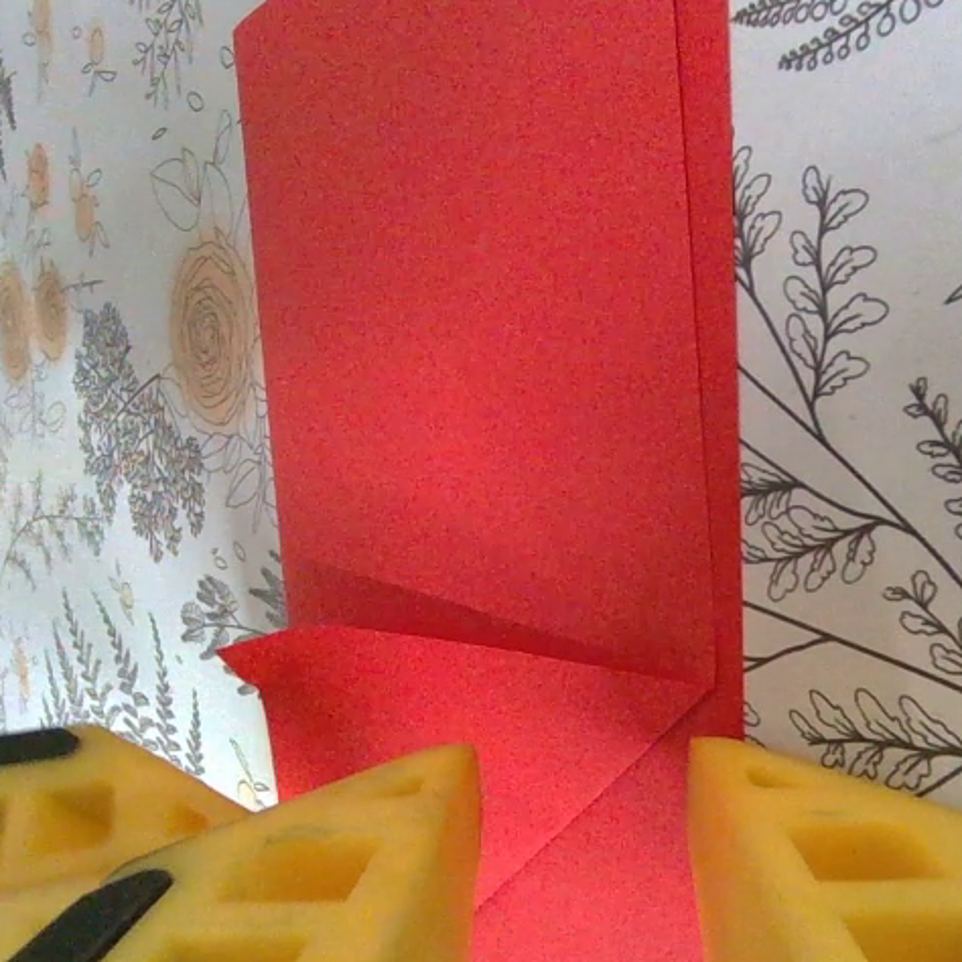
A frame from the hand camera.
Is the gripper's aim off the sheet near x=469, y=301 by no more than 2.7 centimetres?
no
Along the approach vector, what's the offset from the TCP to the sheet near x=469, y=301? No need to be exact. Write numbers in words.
four centimetres
